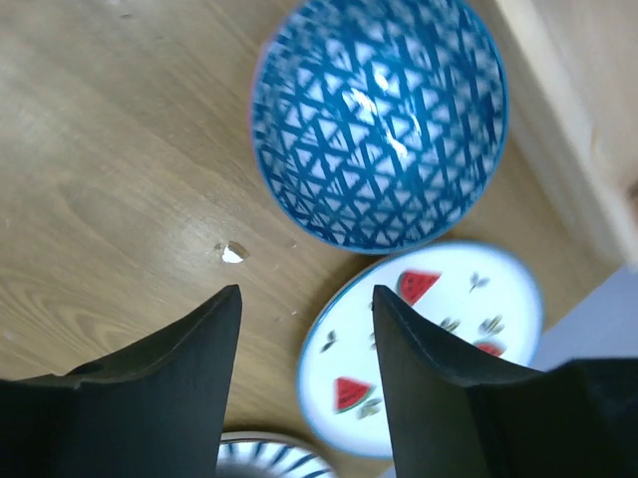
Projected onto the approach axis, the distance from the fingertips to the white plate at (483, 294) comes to 85 millimeters.
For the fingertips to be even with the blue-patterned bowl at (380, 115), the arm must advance 111 millimeters.
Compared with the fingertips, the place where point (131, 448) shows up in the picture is lower.
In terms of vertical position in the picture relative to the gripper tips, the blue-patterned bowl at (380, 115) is further up.
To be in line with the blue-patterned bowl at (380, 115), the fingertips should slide 39 millimeters to the right.
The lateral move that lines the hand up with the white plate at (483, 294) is 135 millimeters to the right.
